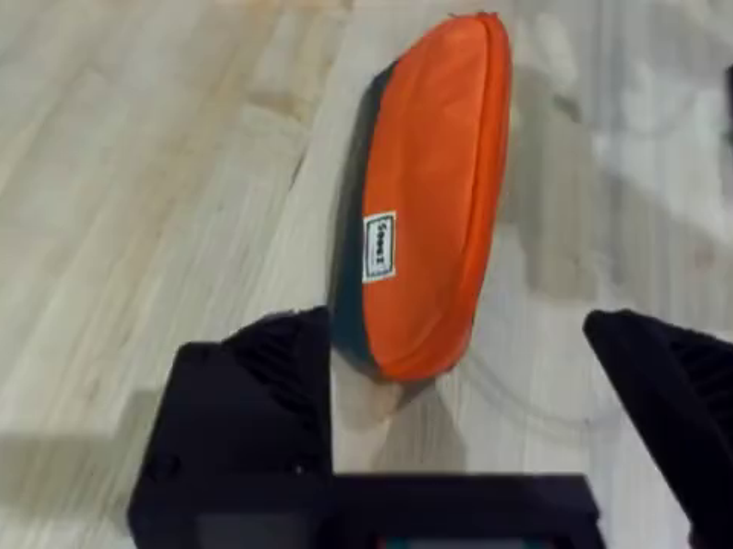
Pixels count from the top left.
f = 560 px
What's the depth of the bag located at [437, 199] in this frame (m)? Roughly is fine. Reply in plain English.

0.26 m.

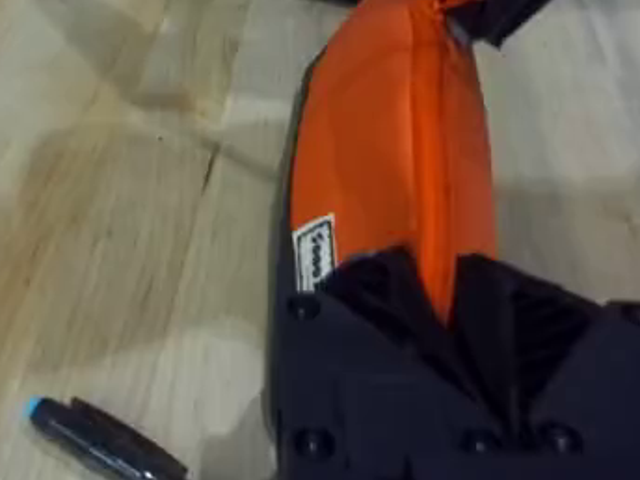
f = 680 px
What's the depth of the spot at pixel [419, 447] in this frame (m)? Roughly is fine. Reply in plain English.

0.11 m.

